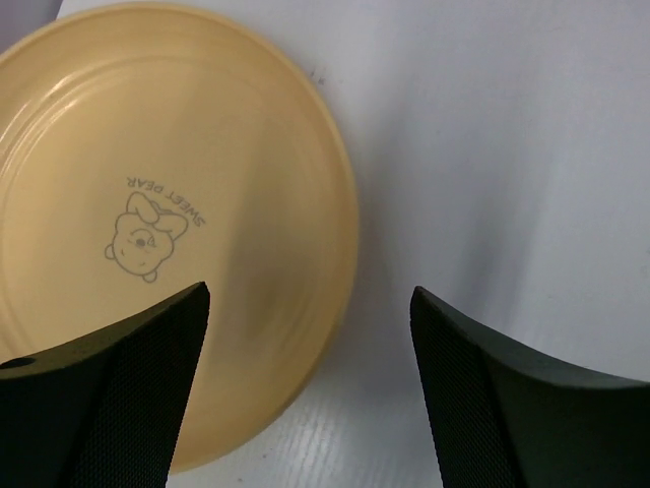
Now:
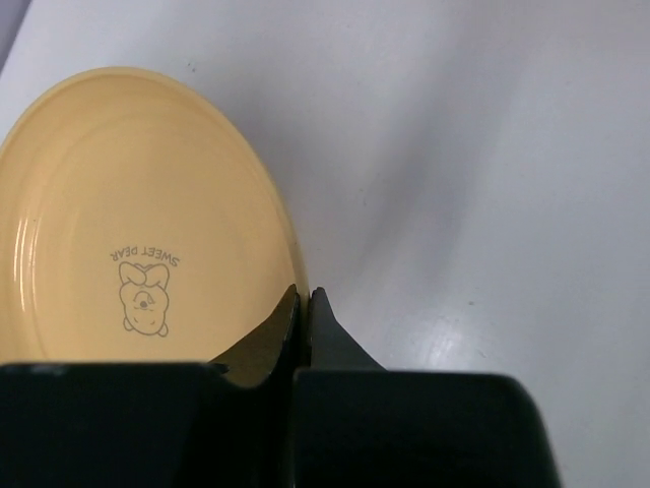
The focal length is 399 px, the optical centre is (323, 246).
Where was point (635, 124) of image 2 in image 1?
out of view
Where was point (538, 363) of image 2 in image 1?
out of view
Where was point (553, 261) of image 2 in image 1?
out of view
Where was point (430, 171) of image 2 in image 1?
out of view
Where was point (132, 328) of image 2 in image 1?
moved
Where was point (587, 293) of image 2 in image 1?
out of view
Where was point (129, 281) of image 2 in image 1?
moved
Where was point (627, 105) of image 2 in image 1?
out of view
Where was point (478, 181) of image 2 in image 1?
out of view
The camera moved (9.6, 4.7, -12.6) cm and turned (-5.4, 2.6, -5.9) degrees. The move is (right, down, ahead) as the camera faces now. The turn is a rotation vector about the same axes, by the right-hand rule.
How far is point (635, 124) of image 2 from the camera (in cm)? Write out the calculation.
Same point in image 1: out of view, so can't triangulate
Depth by eye ≈ 28.1 cm
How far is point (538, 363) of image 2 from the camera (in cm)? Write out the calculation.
Same point in image 1: out of view, so can't triangulate
Depth by eye ≈ 29.0 cm
